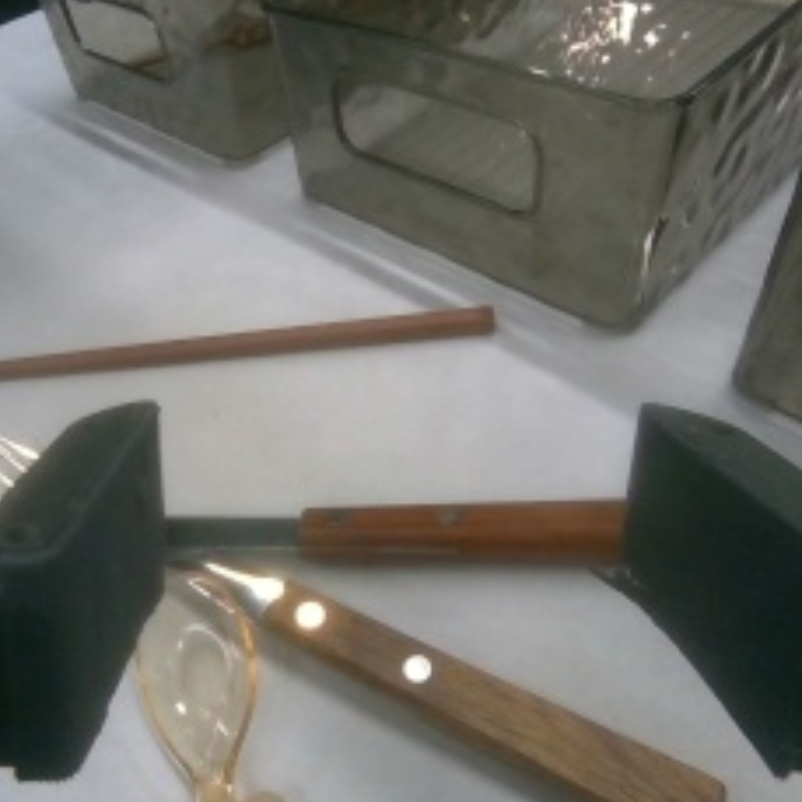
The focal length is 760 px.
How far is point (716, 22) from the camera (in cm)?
36.9
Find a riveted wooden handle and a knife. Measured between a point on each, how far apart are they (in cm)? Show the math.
Riveted wooden handle: at (632, 782), depth ≈ 14.3 cm
Knife: at (520, 530), depth ≈ 18.1 cm
Gap in the image plane ≈ 4.3 cm
Depth gap = 18.1 - 14.3 = 3.8 cm
Straight-line distance = √(gap in the image plane² + depth gap²) = √(4.3² + 3.8²) = 5.7 cm
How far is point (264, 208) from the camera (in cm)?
31.3
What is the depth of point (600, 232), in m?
0.21
